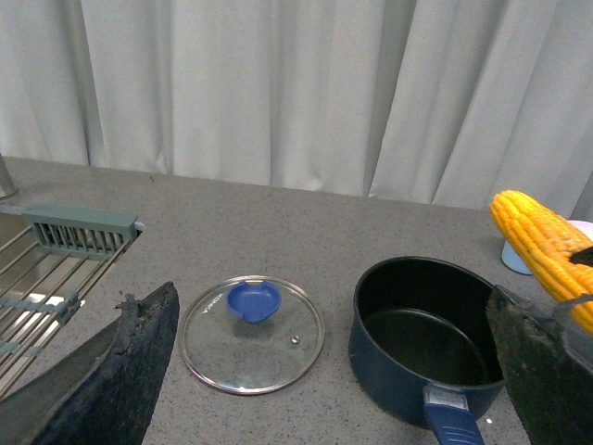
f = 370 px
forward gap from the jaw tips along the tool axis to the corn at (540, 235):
7 inches
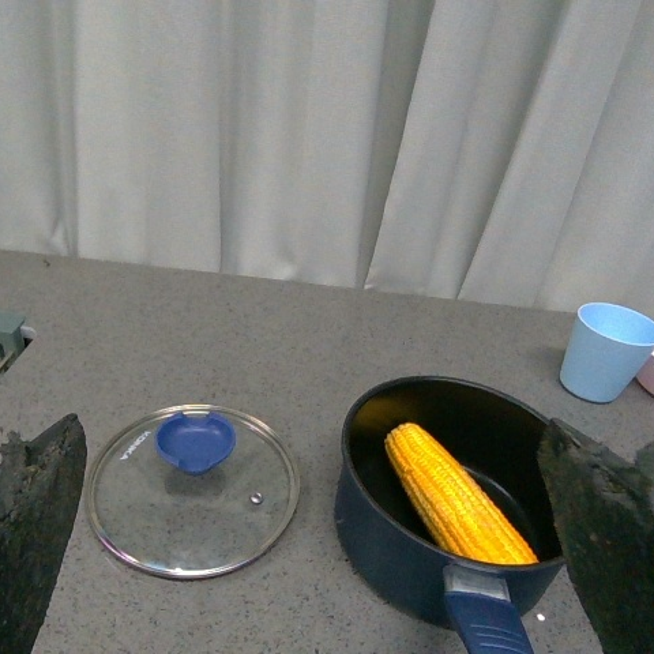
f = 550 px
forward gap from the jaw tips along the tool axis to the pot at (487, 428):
10 inches
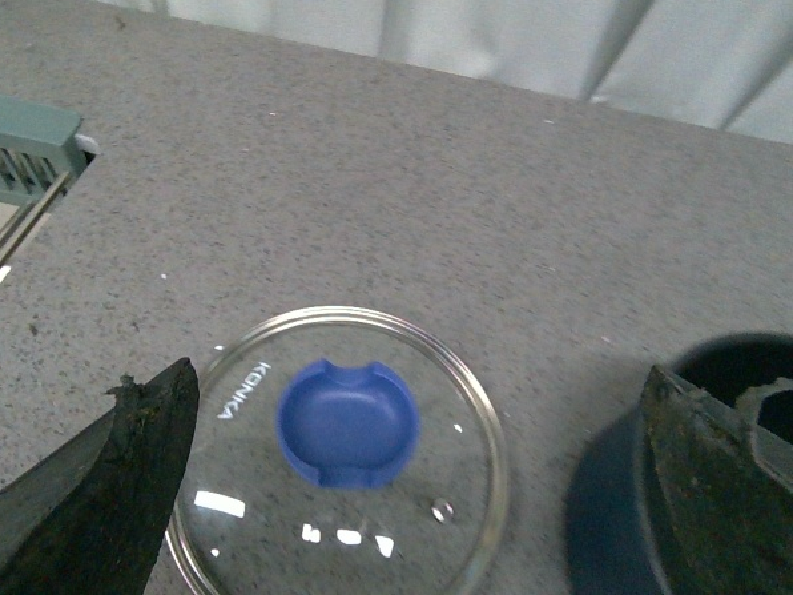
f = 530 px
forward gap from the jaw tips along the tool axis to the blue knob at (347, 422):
4 inches
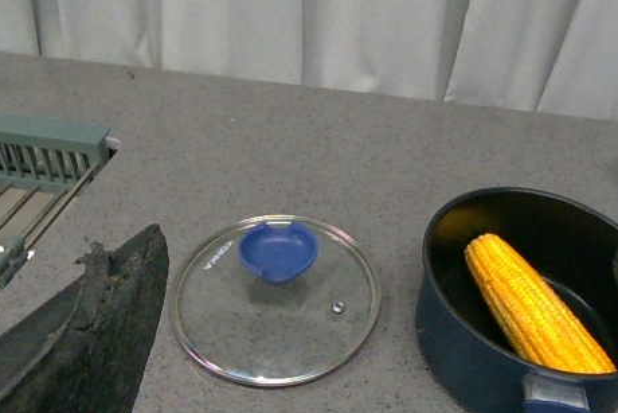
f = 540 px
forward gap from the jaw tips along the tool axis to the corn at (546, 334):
6 inches
